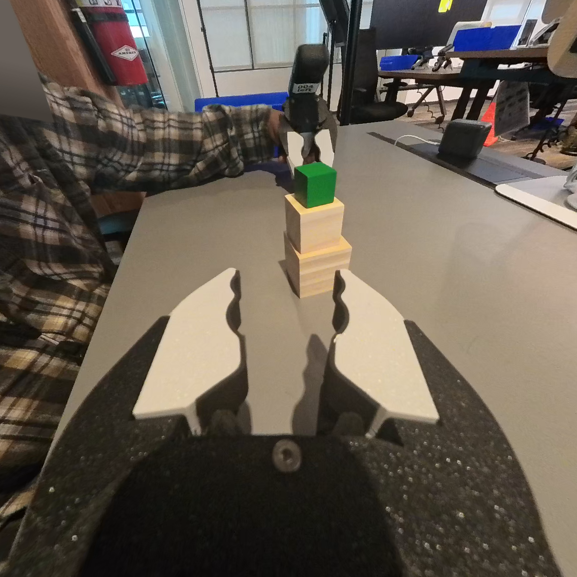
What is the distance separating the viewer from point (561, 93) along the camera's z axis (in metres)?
2.669

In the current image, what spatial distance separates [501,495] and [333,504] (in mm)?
34

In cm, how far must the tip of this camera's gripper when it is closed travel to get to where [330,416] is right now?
10.4

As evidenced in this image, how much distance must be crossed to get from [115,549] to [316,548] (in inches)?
1.24

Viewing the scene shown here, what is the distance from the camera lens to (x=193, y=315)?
3.60 inches

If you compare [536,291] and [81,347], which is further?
[81,347]

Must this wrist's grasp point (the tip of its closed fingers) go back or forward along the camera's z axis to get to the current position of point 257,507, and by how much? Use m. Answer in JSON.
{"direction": "back", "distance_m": 0.101}

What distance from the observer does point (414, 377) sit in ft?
0.229

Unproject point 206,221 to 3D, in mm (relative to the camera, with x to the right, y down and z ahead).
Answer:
(-125, -102, 370)

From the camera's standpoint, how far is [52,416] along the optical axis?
0.224 metres

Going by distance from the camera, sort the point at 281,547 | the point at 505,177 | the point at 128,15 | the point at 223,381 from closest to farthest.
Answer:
the point at 281,547
the point at 223,381
the point at 505,177
the point at 128,15

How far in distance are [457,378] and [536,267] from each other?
299mm

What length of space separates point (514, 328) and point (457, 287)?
0.187ft

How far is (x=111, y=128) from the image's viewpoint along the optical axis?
36.1cm

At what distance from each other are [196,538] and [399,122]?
1.022 m

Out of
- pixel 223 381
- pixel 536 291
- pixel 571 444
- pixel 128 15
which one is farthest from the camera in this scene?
pixel 128 15

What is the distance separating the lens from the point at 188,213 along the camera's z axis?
15.41 inches

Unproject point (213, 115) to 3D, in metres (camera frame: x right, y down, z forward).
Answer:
(-0.132, -0.303, 0.423)

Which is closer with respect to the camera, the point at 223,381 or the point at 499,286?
the point at 223,381

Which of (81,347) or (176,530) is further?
(81,347)

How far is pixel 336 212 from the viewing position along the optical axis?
0.199 metres

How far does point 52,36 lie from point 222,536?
91.5cm

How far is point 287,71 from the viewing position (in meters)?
4.276

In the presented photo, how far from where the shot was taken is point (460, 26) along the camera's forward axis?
2.152 metres

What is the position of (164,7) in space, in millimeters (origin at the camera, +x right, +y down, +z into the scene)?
(-1690, -3832, 3300)

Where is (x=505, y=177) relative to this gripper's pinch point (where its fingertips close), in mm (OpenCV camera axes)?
(393, -191, 294)

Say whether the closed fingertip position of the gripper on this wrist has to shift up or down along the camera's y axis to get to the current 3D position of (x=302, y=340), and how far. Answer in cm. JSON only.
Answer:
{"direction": "down", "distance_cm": 5.4}
